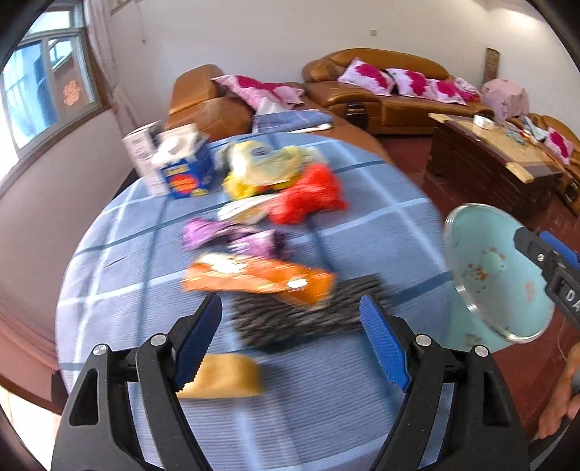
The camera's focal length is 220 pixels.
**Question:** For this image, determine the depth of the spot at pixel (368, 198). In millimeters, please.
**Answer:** 266 mm

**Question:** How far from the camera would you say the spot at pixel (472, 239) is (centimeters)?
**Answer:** 29.2 cm

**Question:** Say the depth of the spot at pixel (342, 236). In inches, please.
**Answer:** 9.2 in

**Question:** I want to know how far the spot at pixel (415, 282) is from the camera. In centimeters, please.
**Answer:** 17.8 cm

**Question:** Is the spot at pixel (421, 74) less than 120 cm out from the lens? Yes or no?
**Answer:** No

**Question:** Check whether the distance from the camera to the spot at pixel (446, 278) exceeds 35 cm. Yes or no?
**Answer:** No

